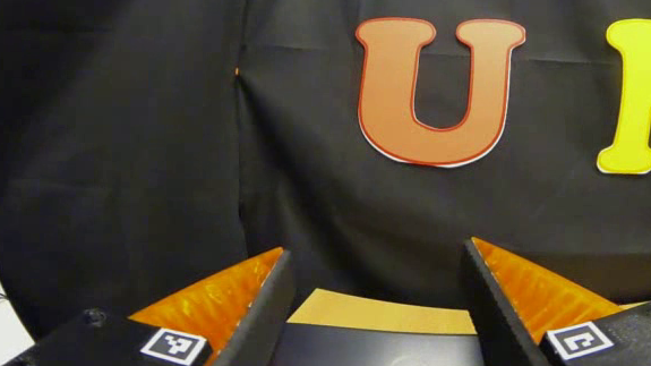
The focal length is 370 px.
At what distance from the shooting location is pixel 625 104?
0.397m

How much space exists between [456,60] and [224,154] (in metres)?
0.504

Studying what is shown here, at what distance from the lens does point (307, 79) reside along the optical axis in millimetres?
637

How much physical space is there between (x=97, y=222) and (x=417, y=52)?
70.5 cm

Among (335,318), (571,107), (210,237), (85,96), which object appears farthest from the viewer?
(210,237)

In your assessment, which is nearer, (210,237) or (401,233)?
(401,233)

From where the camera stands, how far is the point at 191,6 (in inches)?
23.49

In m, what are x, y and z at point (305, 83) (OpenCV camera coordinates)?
(-0.041, -0.206, 0.639)

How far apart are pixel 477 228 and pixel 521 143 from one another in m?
0.174

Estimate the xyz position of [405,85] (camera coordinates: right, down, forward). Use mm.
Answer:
(134, -183, 567)

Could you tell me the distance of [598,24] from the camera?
0.386 m

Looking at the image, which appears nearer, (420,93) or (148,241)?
(420,93)

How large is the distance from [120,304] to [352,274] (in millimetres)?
521

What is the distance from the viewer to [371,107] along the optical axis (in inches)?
23.45

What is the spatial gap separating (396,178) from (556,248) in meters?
0.310

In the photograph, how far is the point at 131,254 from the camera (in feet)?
2.182

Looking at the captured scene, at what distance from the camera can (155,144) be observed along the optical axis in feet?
2.106

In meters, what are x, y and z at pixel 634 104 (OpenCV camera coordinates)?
(0.469, -0.105, 0.388)

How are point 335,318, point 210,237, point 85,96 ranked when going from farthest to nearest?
point 210,237 → point 335,318 → point 85,96

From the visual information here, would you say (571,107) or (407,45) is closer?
(571,107)

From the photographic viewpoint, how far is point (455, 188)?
0.560 meters

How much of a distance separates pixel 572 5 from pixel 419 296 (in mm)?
655

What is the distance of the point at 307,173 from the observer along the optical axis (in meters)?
0.672
